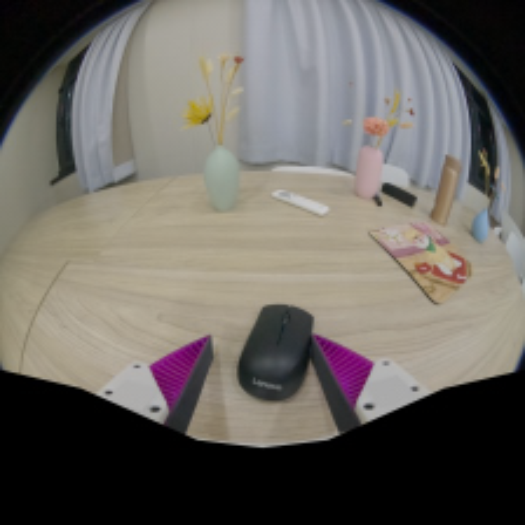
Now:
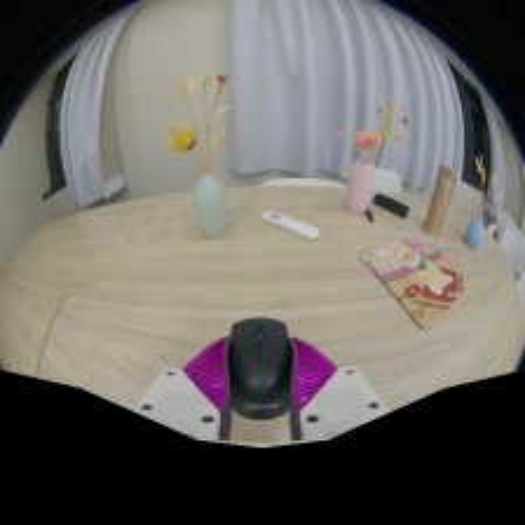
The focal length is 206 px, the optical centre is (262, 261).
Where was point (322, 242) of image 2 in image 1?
[331, 219]
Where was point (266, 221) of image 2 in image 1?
[275, 198]
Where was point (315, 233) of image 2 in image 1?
[324, 209]
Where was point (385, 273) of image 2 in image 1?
[395, 249]
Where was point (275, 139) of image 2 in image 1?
[286, 130]
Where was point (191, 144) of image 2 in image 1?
[206, 117]
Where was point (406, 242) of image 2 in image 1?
[414, 226]
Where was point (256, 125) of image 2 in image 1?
[268, 116]
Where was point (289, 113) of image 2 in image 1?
[300, 106]
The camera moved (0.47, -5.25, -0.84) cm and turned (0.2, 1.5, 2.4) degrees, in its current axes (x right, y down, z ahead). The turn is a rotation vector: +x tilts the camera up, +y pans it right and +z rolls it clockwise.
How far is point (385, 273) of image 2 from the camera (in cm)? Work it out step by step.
Match in image 1: (395, 249)
Lens distortion: too large to triangulate
Depth: about 33.2 cm
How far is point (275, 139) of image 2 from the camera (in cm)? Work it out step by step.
Match in image 1: (286, 130)
Lens distortion: too large to triangulate
Depth: about 89.0 cm
